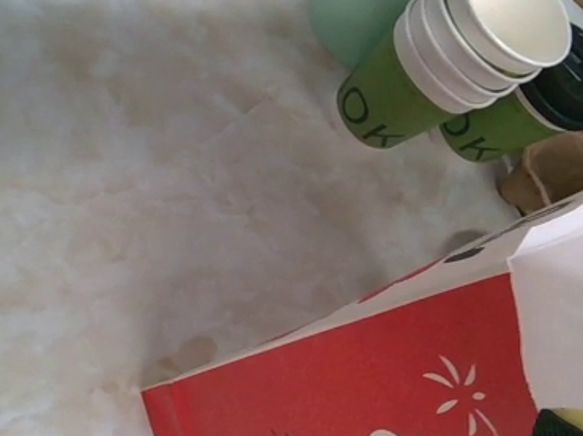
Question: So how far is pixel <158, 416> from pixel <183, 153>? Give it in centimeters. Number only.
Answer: 17.3

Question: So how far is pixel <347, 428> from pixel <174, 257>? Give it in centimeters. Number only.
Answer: 21.7

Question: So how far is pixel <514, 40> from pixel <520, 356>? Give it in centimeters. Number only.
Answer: 28.1

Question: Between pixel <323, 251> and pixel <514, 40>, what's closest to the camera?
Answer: pixel <514, 40>

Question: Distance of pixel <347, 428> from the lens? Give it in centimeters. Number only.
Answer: 19.7

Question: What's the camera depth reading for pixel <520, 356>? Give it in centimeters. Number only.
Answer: 14.2

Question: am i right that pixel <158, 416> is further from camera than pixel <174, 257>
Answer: No.

